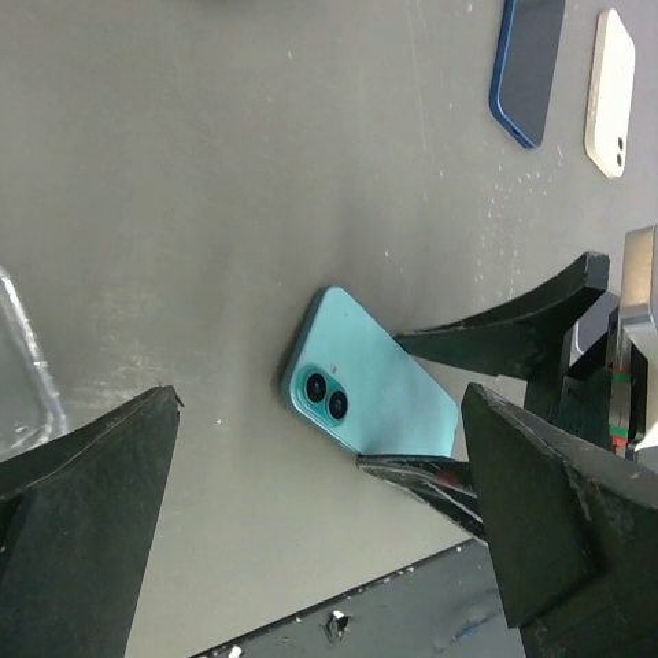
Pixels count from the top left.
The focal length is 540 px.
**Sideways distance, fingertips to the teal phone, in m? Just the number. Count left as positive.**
-0.018

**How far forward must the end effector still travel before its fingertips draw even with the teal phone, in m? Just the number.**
0.080

